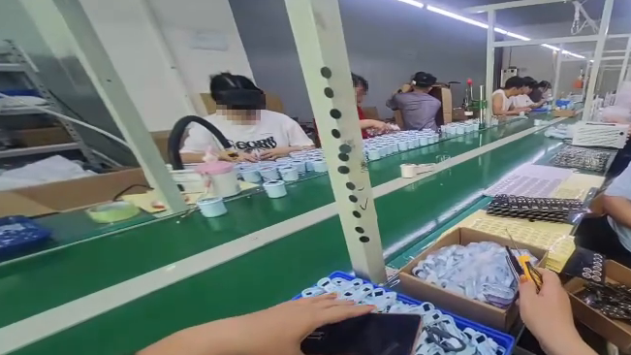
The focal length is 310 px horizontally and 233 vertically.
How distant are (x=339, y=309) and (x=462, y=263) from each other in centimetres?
21.3

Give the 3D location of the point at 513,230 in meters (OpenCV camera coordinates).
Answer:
(0.397, 0.153, 0.560)

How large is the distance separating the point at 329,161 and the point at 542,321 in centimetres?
37.6

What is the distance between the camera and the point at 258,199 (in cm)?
164.9

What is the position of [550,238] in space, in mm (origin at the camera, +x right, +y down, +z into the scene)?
(448, 167, 499)

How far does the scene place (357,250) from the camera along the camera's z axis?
1.663ft

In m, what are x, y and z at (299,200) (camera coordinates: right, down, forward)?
(-0.051, 0.110, 1.257)

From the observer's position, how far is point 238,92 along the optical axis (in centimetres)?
157.4

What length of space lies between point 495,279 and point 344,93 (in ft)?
1.327

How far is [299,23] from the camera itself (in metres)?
0.382

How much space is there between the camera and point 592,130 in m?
1.236

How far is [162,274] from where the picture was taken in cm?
80.0

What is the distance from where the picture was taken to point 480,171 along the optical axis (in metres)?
2.511

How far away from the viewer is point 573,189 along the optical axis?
0.780m

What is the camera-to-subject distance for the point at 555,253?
0.455m
